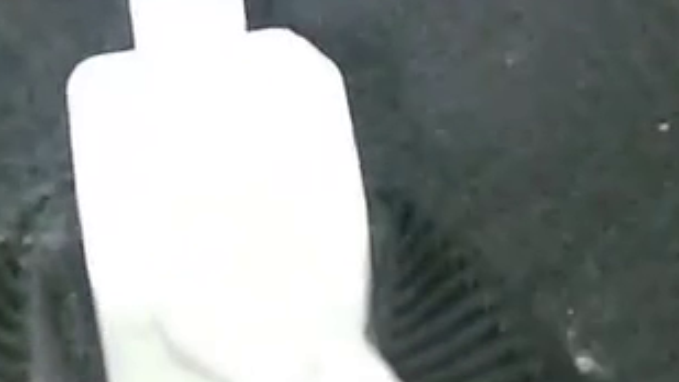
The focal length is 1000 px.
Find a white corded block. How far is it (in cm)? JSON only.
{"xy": [220, 181], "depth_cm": 10.2}
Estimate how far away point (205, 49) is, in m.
0.103
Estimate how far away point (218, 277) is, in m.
0.102
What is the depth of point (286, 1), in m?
0.114
